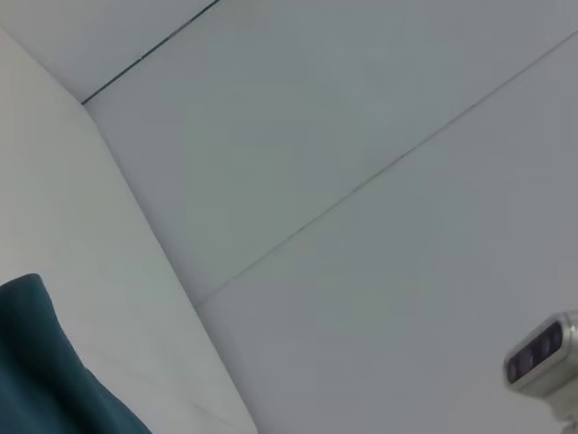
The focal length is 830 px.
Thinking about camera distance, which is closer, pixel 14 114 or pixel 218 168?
pixel 14 114

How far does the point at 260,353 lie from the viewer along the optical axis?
0.99m

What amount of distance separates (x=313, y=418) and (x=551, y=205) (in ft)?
1.15

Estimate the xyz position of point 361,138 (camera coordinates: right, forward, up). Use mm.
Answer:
(91, 1068, 100)

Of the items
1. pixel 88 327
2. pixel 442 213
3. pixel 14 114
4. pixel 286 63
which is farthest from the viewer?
pixel 286 63

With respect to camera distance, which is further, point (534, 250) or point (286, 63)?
point (286, 63)

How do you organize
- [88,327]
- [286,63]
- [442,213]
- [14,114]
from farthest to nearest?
[286,63], [442,213], [14,114], [88,327]

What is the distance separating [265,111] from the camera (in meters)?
1.13

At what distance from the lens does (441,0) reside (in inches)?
43.39

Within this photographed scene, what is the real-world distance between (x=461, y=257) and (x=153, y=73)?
1.735 ft

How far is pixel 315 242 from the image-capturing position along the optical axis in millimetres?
1031

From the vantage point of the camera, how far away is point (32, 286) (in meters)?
0.42

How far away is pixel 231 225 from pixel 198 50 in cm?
28.3

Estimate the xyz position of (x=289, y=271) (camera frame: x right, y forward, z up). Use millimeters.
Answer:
(0, 1025, -67)

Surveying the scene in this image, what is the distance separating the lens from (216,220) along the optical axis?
108.9cm

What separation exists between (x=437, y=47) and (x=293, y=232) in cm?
29.8

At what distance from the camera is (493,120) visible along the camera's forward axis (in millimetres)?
1018

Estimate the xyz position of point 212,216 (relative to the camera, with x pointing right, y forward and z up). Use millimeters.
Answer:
(-101, 1094, 1)

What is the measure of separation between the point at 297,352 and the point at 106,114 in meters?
0.47

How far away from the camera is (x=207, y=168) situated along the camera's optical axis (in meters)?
1.13

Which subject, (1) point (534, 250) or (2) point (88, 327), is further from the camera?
(1) point (534, 250)

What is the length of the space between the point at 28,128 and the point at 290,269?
0.36m

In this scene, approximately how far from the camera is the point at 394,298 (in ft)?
3.17
